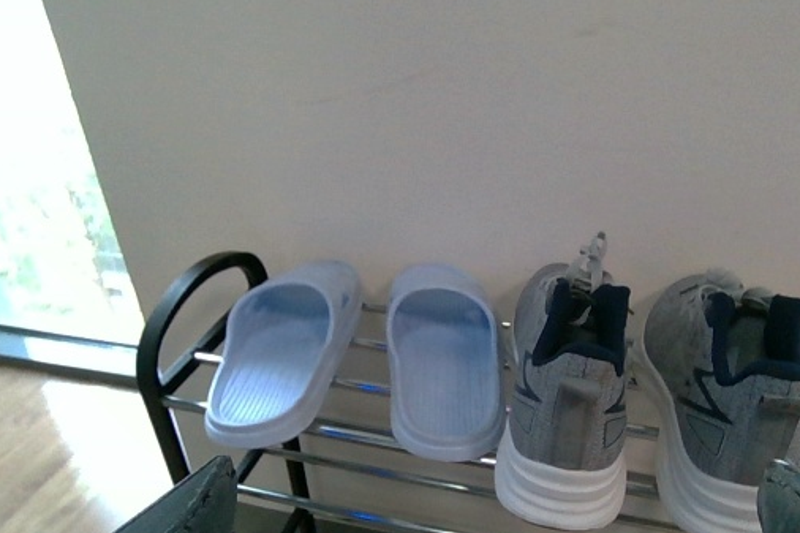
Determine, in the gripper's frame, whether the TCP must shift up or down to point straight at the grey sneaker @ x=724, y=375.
down
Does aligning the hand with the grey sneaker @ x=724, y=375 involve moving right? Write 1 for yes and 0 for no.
1
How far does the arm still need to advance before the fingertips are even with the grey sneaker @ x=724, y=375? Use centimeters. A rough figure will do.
21
